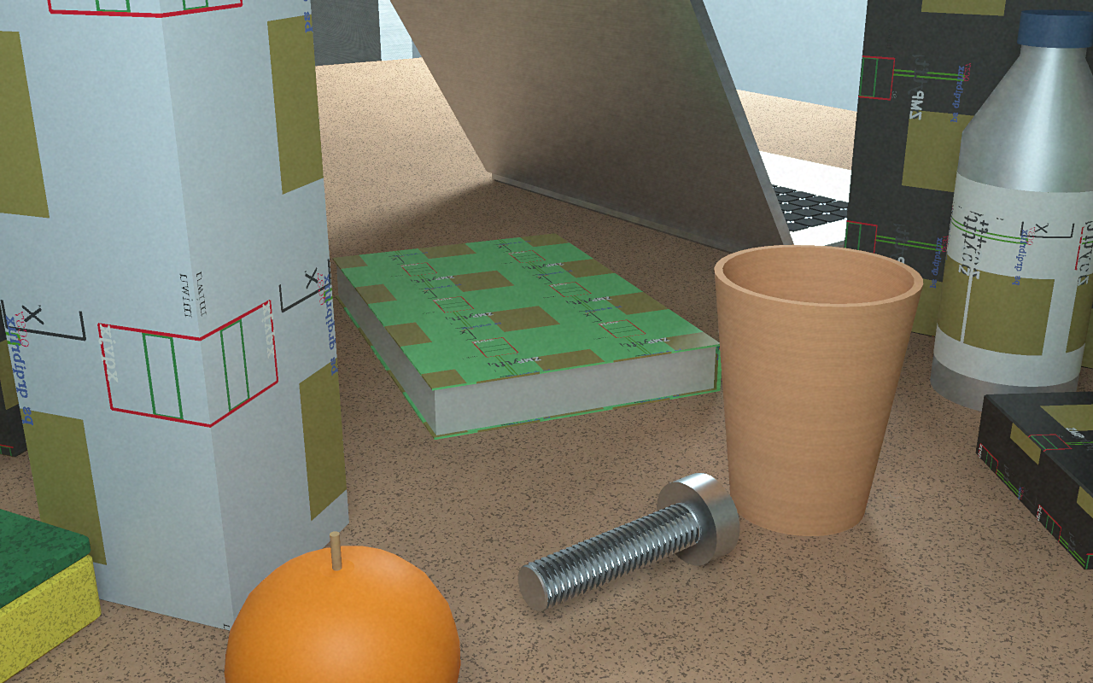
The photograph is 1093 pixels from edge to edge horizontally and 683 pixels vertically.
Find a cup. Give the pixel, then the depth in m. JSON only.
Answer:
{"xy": [809, 378], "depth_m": 0.387}

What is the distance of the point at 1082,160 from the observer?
0.471 m

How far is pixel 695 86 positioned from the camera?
64.8 centimetres

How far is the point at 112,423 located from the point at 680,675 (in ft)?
0.624

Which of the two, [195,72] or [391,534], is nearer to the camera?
[195,72]

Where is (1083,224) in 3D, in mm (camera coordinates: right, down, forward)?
(229, -50, 483)

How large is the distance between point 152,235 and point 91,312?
37 mm

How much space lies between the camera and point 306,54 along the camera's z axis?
0.359 m

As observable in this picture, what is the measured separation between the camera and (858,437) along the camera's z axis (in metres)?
0.400

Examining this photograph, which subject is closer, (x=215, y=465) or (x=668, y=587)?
(x=215, y=465)

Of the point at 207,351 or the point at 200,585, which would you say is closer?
the point at 207,351

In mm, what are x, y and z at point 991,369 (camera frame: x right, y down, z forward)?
(201, 13, 510)

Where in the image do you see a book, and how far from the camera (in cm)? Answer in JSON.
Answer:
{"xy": [518, 334], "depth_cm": 54.5}

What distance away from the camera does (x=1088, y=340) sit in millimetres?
562

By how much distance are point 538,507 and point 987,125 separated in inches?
10.03

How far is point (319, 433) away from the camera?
1.299 feet

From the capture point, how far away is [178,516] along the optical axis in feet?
1.156

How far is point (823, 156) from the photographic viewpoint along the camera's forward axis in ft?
3.422

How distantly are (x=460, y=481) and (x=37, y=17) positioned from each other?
23.2 cm
